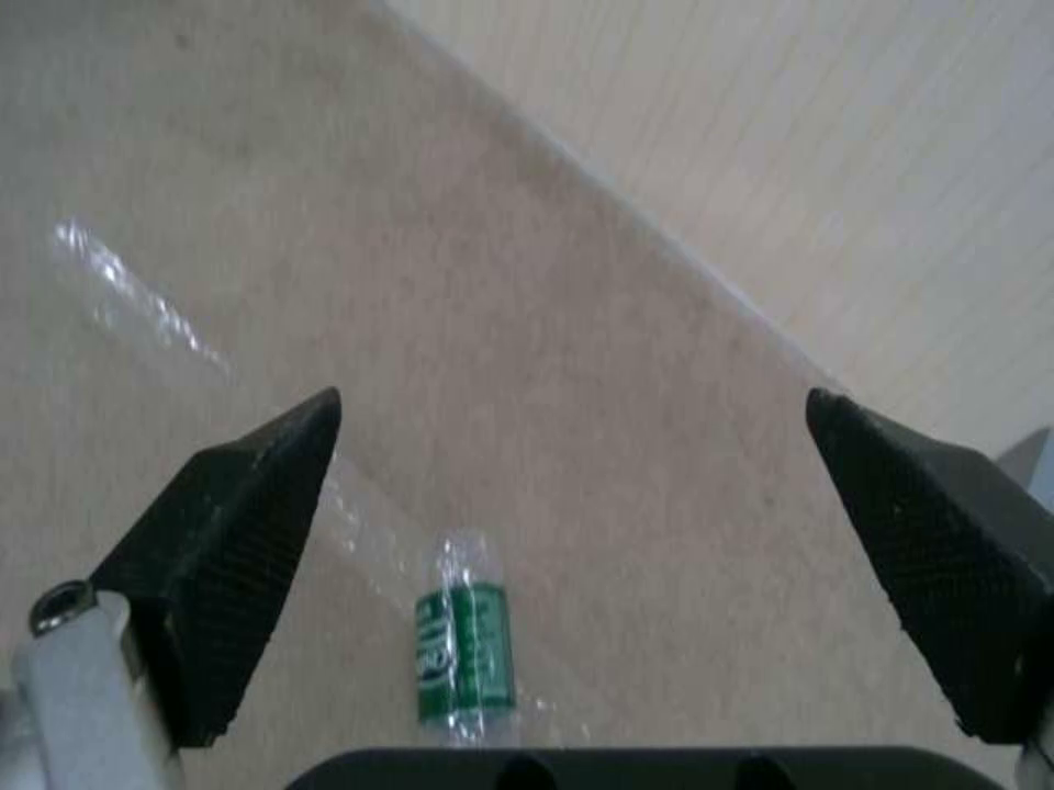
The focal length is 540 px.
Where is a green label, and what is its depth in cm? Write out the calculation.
Location: (462, 621)
Edge pixels: (417, 655), (510, 647)
Span in pixels = √((510 - 417)² + (655 - 647)²) = 93 px
True span ≈ 5.7 cm
Depth = focal length × true span / span in pixels = 540 × 5.7 / 93 = 33.1 cm
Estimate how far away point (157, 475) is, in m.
0.334
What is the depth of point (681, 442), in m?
0.514
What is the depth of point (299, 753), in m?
0.306
